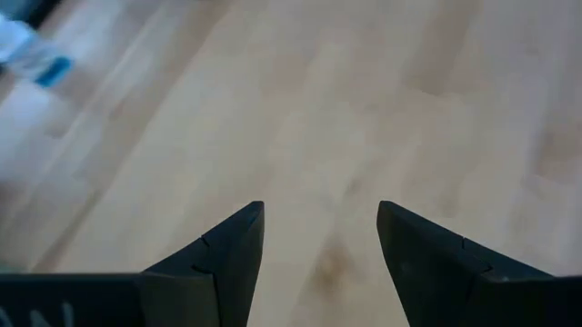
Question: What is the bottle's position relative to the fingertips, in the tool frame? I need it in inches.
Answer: Looks like 12.4 inches to the left, 2.3 inches up and 10.3 inches forward.

